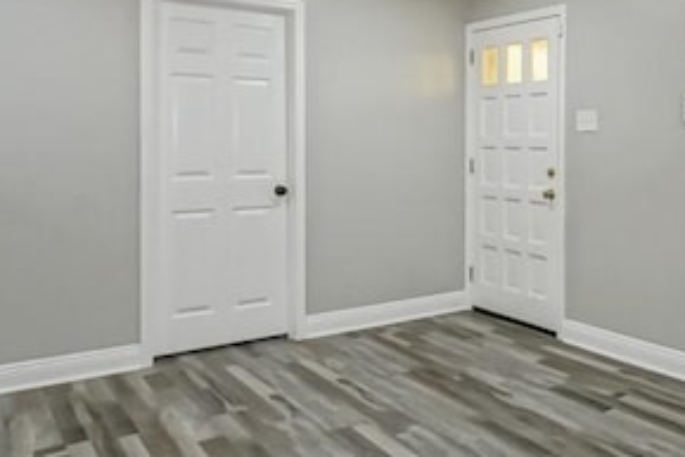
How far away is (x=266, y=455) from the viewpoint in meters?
3.37

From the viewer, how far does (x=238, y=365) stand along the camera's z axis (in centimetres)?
463

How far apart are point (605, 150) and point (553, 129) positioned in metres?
0.50

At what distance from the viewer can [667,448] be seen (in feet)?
10.00

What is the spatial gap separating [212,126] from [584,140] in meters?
2.34

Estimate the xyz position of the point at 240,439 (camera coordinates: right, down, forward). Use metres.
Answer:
(-0.40, 0.90, 3.56)

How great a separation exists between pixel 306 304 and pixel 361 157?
1.05m

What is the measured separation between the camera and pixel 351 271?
5282 mm

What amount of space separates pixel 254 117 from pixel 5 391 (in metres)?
1.97

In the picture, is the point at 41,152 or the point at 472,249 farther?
the point at 472,249

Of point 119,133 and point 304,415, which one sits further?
point 119,133

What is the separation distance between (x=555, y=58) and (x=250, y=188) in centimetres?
216

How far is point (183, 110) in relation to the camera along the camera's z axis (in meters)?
4.74

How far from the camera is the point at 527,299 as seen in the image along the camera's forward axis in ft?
16.6

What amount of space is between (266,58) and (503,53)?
5.46 ft

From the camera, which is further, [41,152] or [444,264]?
[444,264]

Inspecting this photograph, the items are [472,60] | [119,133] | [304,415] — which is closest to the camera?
[304,415]

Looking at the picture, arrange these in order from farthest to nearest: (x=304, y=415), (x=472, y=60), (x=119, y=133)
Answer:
(x=472, y=60), (x=119, y=133), (x=304, y=415)

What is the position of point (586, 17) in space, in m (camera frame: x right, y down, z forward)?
(1.52, -1.33, 4.32)

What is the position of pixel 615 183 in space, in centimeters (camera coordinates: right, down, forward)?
(164, -26, 422)

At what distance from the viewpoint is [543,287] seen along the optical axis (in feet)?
16.0

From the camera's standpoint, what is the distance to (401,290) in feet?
18.0

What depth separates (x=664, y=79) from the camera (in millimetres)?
3785
